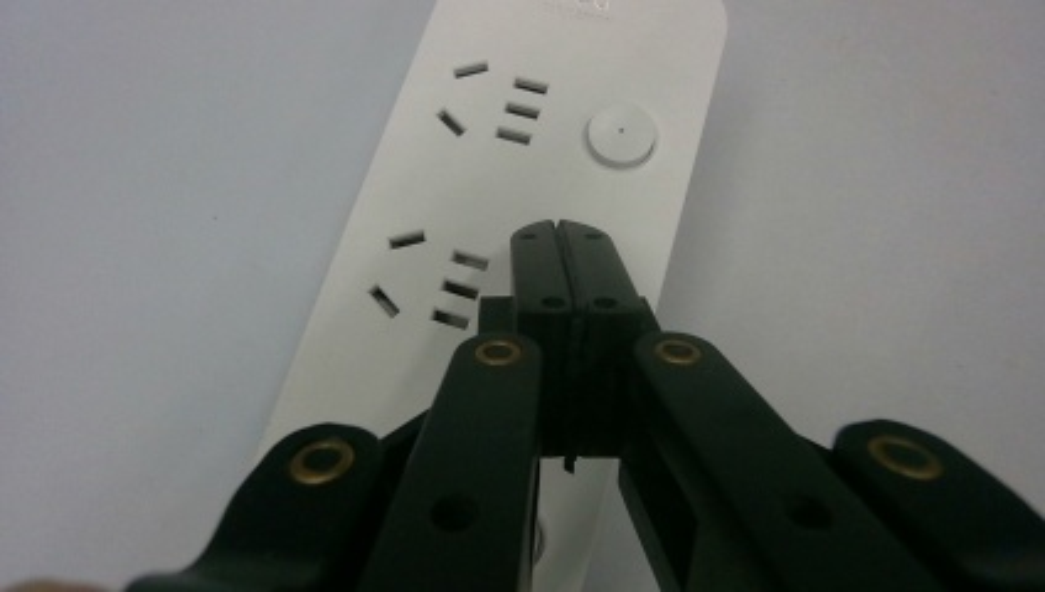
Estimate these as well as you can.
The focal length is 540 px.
width of the round button in inches?
Answer: ~0.6 in
At what distance from the camera does the round button appear in inches?
Answer: ~4.5 in
